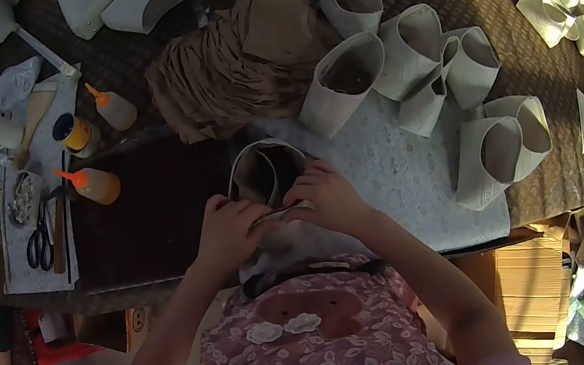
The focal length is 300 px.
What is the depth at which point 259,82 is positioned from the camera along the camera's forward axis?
0.556 metres

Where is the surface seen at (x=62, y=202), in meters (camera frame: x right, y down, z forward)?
(-0.541, 0.027, 0.568)

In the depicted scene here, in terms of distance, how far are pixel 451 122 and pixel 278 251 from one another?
512 millimetres

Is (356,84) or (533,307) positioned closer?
(356,84)

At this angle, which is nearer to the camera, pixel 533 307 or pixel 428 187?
pixel 428 187

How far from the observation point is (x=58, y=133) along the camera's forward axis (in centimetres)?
50.3

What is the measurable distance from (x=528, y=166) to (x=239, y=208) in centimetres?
63.2

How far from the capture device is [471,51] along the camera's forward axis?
61.2 cm

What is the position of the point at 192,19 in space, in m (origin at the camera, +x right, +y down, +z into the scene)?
(-0.247, -0.440, 0.688)

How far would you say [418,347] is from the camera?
0.214 m

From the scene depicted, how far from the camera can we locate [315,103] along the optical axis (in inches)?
20.48

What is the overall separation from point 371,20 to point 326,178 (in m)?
0.366

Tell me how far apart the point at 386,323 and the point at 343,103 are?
36.6cm

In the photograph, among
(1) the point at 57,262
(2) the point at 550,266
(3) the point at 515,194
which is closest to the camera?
(1) the point at 57,262

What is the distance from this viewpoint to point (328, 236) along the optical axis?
574mm

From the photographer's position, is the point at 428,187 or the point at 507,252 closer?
the point at 428,187

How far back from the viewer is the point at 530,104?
590 millimetres

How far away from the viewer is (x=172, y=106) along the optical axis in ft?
1.900

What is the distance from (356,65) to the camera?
0.643 metres

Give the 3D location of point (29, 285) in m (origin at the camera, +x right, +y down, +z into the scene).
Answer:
(-0.698, 0.247, 0.547)

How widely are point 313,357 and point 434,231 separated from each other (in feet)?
1.598

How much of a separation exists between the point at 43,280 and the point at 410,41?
1072 millimetres

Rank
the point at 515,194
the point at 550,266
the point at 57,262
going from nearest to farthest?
the point at 57,262 < the point at 515,194 < the point at 550,266
